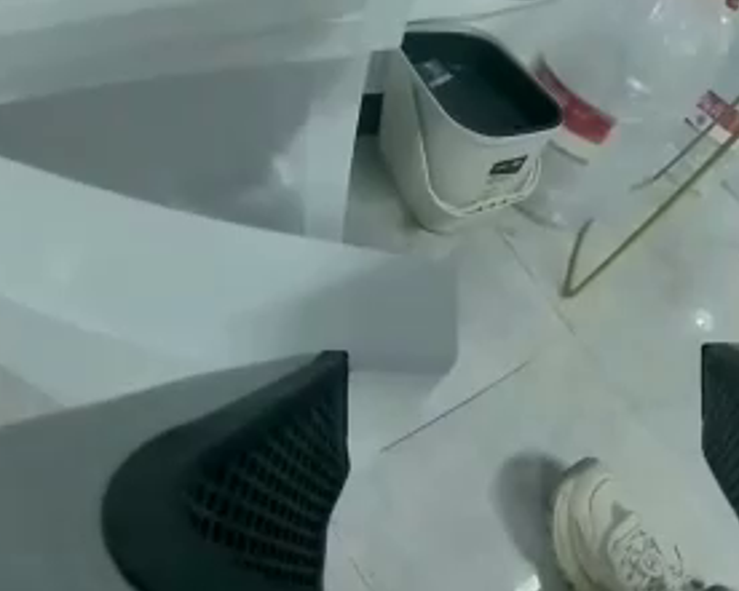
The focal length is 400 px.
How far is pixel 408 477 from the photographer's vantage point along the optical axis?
48.0 cm

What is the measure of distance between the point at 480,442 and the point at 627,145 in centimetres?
47.1

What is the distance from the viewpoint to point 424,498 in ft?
1.54

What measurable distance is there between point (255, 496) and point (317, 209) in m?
0.32

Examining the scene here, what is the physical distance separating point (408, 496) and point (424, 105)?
0.46 meters

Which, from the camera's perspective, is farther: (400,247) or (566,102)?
(400,247)

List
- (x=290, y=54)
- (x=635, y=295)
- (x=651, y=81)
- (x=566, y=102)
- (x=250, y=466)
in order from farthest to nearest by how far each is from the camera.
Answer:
(x=635, y=295), (x=566, y=102), (x=651, y=81), (x=290, y=54), (x=250, y=466)

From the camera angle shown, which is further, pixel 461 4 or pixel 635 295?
pixel 635 295

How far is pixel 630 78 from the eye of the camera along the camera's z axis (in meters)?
0.39

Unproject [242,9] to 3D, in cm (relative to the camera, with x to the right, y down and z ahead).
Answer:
(-5.1, -9.2, 12.0)

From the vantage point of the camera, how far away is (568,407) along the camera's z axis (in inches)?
20.46

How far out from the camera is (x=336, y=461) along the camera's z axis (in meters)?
0.10

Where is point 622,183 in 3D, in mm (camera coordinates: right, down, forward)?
(429, -176, 584)

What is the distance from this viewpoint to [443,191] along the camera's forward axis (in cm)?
52.4

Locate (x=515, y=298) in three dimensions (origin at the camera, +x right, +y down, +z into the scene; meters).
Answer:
(0.213, 0.011, 0.591)

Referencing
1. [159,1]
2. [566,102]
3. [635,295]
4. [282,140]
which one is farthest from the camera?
[635,295]

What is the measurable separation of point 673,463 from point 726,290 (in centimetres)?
40.7

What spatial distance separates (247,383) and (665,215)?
2.975 ft

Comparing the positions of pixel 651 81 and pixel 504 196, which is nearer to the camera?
pixel 651 81

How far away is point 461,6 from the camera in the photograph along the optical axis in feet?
1.67

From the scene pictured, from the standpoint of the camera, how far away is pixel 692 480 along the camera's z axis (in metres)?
0.47

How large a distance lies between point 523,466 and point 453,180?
37.2 centimetres

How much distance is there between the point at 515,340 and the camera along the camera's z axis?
561 mm
